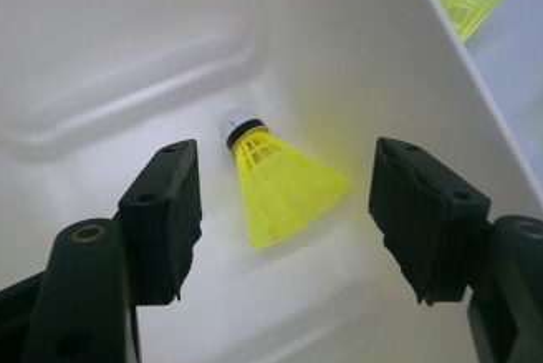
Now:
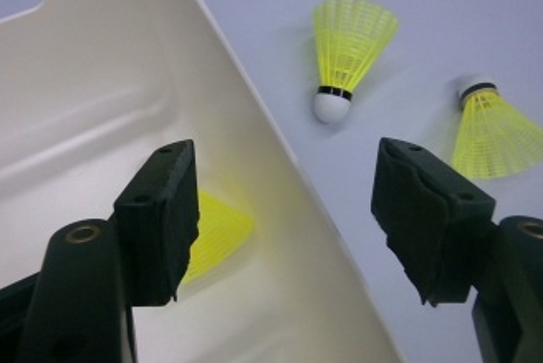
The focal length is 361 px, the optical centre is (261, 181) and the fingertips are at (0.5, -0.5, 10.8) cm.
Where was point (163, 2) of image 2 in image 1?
out of view
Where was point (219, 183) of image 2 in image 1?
[312, 138]
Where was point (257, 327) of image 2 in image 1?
[339, 299]
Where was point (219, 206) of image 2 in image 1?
[314, 165]
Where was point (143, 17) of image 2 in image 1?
out of view
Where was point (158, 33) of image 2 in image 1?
out of view
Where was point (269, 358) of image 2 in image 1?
[348, 333]
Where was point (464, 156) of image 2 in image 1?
out of view
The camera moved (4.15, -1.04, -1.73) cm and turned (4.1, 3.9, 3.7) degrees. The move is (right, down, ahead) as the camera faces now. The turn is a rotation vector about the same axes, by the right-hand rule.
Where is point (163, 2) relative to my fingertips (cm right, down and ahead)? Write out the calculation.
Match in image 1: out of view, so can't triangulate
Estimated depth ≈ 17.0 cm
Right of the camera = (x − centre x) × depth ÷ focal length = (163 − 261) × 17.0 ÷ 361 = -4.6 cm
Down from the camera = (y − centre y) × depth ÷ focal length = (2 − 181) × 17.0 ÷ 361 = -8.4 cm
From the fingertips = (right, down, depth) − fingertips = (-4.6, -8.4, 17.0) − (0.5, -0.5, 10.8) = (-5.1, -7.9, 6.2) cm
If I closed now, would that point be between the fingertips? no
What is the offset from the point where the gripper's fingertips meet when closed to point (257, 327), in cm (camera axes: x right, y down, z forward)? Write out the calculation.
Match in image 1: (339, 299)
Lens distortion: small
Corrected for the turn = (339, 299) rotated by (-4.1, -3.9, -3.7) degrees = (324, 322)
Shift in x = 324 − 257 = 67 px
Pixels from centre = 324 − 261 = 63 px
Depth = (focal length × move right − pixels from centre × move ahead) ÷ shift = (361 × 4.15 − 63 × (-1.73)) ÷ 67 = (1498.15 − (-108.99)) ÷ 67 = 1607.14 ÷ 67 = 24.0 cm
Right of the camera = (x − centre x) × depth ÷ focal length = (257 − 261) × 24.0 ÷ 361 = -0.3 cm
Down from the camera = (y − centre y) × depth ÷ focal length = (327 − 181) × 24.0 ÷ 361 = 9.7 cm
From the fingertips = (right, down, depth) − fingertips = (-0.3, 9.7, 24.0) − (0.5, -0.5, 10.8) = (-0.8, 10.2, 13.2) cm
If I closed now, would that point be between the fingertips? no
